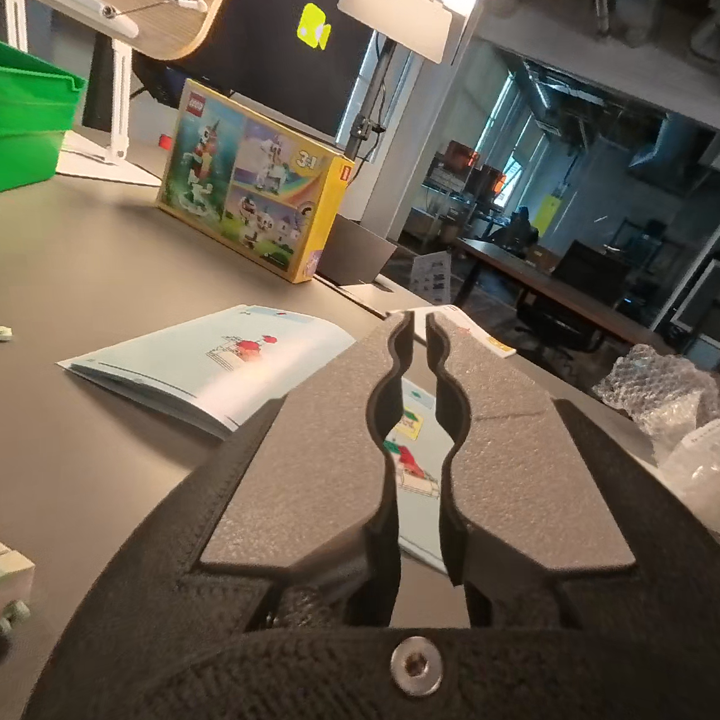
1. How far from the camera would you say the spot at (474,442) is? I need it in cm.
8.3 cm
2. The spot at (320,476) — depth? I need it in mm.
80 mm
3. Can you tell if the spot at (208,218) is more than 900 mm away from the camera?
no
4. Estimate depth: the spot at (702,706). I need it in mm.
43 mm
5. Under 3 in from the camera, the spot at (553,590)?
yes
